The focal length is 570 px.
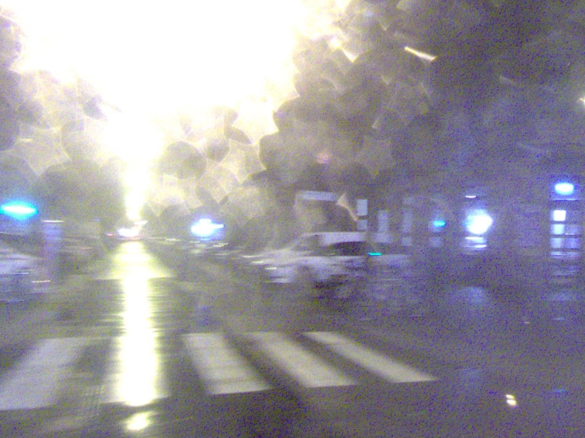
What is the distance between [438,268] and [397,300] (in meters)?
11.9

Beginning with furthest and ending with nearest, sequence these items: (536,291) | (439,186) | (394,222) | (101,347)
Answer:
(394,222) → (439,186) → (536,291) → (101,347)

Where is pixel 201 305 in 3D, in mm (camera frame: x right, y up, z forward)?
(-2078, -1972, 13969)

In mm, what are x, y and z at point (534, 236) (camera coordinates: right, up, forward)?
(7942, -520, 17932)

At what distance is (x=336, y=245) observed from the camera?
56.4ft

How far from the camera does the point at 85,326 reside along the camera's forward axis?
34.6 feet

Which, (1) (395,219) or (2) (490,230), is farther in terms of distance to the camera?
(1) (395,219)

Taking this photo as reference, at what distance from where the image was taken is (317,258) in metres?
18.2

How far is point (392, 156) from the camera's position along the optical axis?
1076 inches

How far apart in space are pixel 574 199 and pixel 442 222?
5760 millimetres

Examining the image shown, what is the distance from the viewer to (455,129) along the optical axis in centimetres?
2186

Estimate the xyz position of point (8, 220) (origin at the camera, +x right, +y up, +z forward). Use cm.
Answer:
(-2115, -18, 4772)

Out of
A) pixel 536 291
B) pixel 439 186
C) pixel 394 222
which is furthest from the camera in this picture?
pixel 394 222

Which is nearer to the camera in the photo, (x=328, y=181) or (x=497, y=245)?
(x=497, y=245)

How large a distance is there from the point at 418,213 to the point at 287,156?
68.6ft

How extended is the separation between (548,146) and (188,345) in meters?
13.1

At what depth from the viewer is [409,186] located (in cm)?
2560

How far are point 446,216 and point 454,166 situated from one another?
6.42ft

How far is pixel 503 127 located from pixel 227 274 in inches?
594

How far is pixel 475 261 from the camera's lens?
65.6ft

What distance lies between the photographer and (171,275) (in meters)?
25.3

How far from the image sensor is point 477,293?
1577 cm
